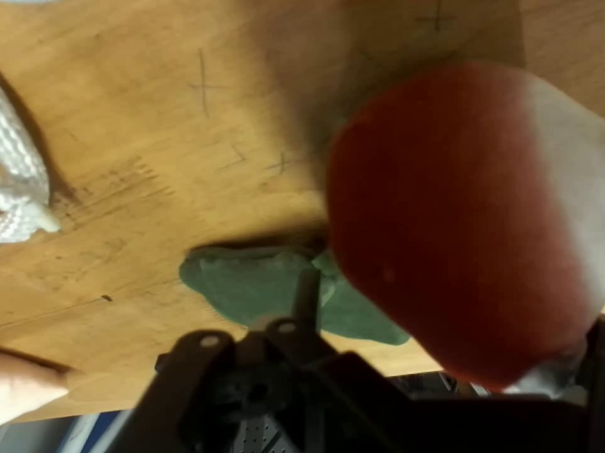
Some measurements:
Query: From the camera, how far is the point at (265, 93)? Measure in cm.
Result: roughly 15 cm
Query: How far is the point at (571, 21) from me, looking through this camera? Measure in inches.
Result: roughly 5 in
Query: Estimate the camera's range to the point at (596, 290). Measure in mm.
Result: roughly 111 mm
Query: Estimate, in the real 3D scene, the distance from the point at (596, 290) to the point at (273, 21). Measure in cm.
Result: roughly 11 cm
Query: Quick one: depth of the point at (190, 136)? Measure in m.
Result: roughly 0.17 m
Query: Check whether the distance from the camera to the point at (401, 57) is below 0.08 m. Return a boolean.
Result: false
